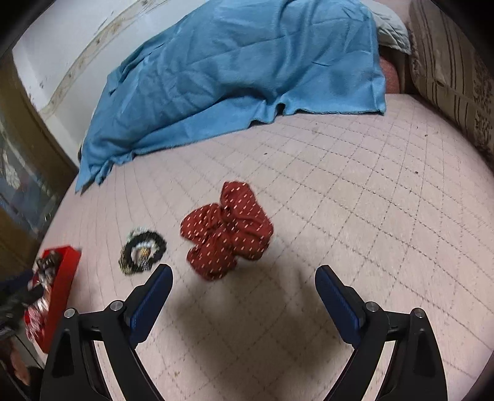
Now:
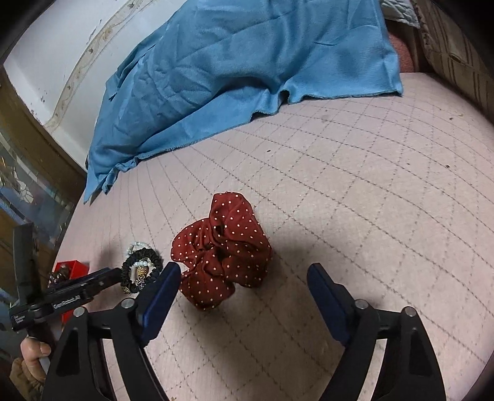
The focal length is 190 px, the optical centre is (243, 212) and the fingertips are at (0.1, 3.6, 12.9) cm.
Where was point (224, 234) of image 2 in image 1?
[233, 214]
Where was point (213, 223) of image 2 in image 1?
[223, 205]
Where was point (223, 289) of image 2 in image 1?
[230, 260]
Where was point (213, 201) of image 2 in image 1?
[224, 187]
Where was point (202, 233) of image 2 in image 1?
[211, 215]
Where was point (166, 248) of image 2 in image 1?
[170, 232]
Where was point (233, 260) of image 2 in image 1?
[240, 235]
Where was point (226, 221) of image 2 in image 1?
[234, 204]
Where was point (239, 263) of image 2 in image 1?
[245, 237]
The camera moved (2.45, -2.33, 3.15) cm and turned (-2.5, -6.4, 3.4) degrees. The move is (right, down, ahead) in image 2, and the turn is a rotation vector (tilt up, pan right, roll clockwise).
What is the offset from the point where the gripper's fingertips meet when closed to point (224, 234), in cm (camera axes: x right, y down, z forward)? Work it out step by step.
In image 1: (233, 214)
Lens distortion: small
With the camera's turn undone = (233, 214) rotated by (2.5, 6.4, -3.4) degrees = (254, 206)
Parallax in x = 254 − 224 = 30 px
Pixels from centre = 254 − 243 = 11 px
Depth = (focal length × move right − pixels from centre × move ahead) ÷ parallax = (190 × 2.45 − 11 × 3.15) ÷ 30 = (465.5 − 34.65) ÷ 30 = 430.85 ÷ 30 = 14.4 cm
Right of the camera = (x − centre x) × depth ÷ focal length = (224 − 243) × 14.4 ÷ 190 = -1.4 cm
Down from the camera = (y − centre y) × depth ÷ focal length = (234 − 212) × 14.4 ÷ 190 = 1.7 cm
Offset = (right, down, depth) − fingertips = (-1.4, 1.7, 14.4) − (0.1, 3.6, 12.9) = (-1.5, -1.9, 1.5) cm
Between the fingers? no
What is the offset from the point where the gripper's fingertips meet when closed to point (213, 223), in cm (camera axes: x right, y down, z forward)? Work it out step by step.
In image 1: (223, 205)
Lens distortion: small
With the camera's turn undone = (223, 205) rotated by (2.5, 6.4, -3.4) degrees = (244, 197)
Parallax in x = 244 − 213 = 31 px
Pixels from centre = 244 − 243 = 1 px
Depth = (focal length × move right − pixels from centre × move ahead) ÷ parallax = (190 × 2.45 − 1 × 3.15) ÷ 31 = (465.5 − 3.15) ÷ 31 = 462.35 ÷ 31 = 14.9 cm
Right of the camera = (x − centre x) × depth ÷ focal length = (213 − 243) × 14.9 ÷ 190 = -2.4 cm
Down from the camera = (y − centre y) × depth ÷ focal length = (223 − 212) × 14.9 ÷ 190 = 0.9 cm
Offset = (right, down, depth) − fingertips = (-2.4, 0.9, 14.9) − (0.1, 3.6, 12.9) = (-2.5, -2.7, 2.0) cm
Between the fingers? no
